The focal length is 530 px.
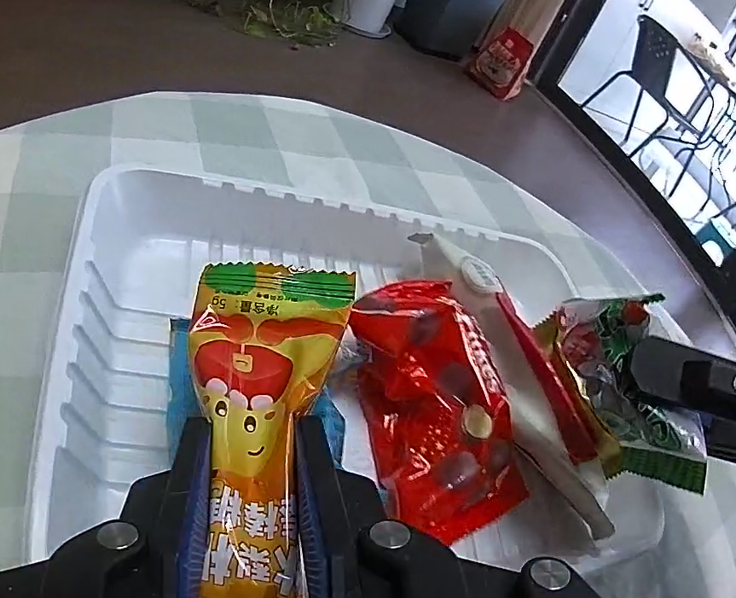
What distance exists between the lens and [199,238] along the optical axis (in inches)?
10.39

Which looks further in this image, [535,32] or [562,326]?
[535,32]

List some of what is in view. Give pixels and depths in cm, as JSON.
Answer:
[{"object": "long white-and-red wrapper", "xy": [513, 368], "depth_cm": 24.1}, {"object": "glossy orange-and-yellow plastic snack packet", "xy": [245, 478], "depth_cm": 10.9}]

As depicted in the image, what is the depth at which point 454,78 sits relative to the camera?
2199mm

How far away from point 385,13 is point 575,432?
2.277 m

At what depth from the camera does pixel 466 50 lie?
233.7 cm

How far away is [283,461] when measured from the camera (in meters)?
0.113

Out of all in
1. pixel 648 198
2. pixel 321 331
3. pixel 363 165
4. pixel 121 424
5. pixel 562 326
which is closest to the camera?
pixel 321 331

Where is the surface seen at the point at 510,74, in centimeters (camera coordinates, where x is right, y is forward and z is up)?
(69.9, 222.2, 101.1)

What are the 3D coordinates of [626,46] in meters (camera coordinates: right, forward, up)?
(1.544, 2.481, 1.378)

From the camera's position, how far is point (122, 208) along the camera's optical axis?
0.230 m

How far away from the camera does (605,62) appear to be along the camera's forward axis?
2562mm

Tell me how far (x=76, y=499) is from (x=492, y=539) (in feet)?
0.578

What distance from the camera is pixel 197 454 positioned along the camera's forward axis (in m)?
0.099

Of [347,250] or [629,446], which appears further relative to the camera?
[347,250]

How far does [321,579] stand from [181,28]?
5.910 ft

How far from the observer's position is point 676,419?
192 mm

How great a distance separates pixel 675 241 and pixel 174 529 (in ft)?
8.763
